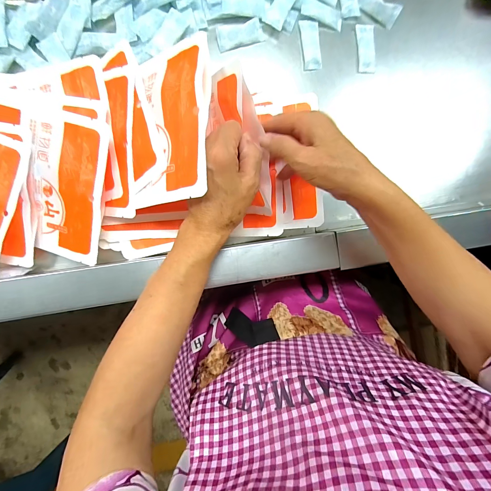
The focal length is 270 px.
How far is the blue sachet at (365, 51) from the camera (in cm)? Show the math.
Edges: (364, 24), (367, 73)
Physical size ≈ 7.6 cm
Size in pixels = √((367 − 364)² + (73 − 24)²) = 49 px
Distance from the camera = focal length × physical size / size in pixels = 270 × 7.6 / 49 = 41.9 cm
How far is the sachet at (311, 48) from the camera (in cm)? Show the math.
Edges: (307, 20), (313, 70)
Physical size ≈ 7.5 cm
Size in pixels = √((313 − 307)² + (70 − 20)²) = 50 px
Distance from the camera = focal length × physical size / size in pixels = 270 × 7.5 / 50 = 40.5 cm
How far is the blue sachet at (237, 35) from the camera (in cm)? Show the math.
Edges: (216, 39), (262, 27)
Physical size ≈ 6.6 cm
Size in pixels = √((262 − 216)² + (39 − 27)²) = 48 px
Distance from the camera = focal length × physical size / size in pixels = 270 × 6.6 / 48 = 37.1 cm
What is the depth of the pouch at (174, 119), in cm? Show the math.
Edges: (181, 40), (174, 202)
Physical size ≈ 16.9 cm
Size in pixels = √((181 − 174)² + (202 − 40)²) = 162 px
Distance from the camera = focal length × physical size / size in pixels = 270 × 16.9 / 162 = 28.2 cm
